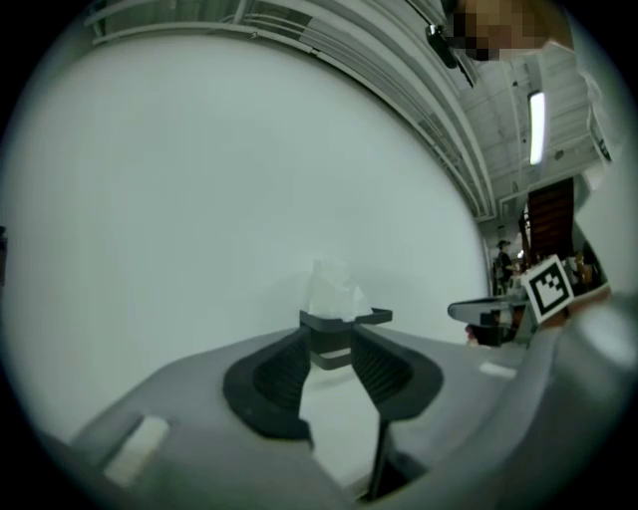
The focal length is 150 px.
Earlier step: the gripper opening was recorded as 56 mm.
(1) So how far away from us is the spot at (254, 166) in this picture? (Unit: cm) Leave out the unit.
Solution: 29.8
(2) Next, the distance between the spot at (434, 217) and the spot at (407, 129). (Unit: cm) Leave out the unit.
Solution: 91.8
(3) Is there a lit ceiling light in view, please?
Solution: Yes, there is.
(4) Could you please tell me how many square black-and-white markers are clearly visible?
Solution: There is one square black-and-white marker clearly visible.
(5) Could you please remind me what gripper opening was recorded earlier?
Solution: It was 56 mm.
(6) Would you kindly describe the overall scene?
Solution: A fisheye view looks past dark gripper jaws towards a dark holder-like piece with something whitish and crumpled in it, against a large plain pale surface. On the right, part of a person and a second device can be seen, with a busy indoor area behind them. The ceiling has exposed beams and pipes.
